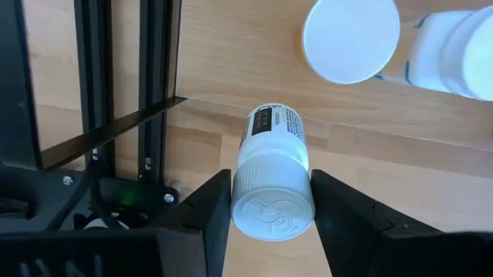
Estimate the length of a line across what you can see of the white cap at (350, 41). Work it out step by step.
Actual size ≈ 4.2 cm
Edges: (303, 41), (397, 41)
Apparent size = 397 − 303 = 94 px
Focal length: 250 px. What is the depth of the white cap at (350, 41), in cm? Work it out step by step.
Depth = focal length × actual size ÷ apparent size = 250 × 4.2 ÷ 94 = 11.2 cm
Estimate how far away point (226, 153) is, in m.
0.263
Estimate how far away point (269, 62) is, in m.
0.182
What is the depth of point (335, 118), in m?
0.194
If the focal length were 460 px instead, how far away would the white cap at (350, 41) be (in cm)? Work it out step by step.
Depth = focal length × actual size ÷ apparent size = 460 × 4.2 ÷ 94 = 20.6 cm
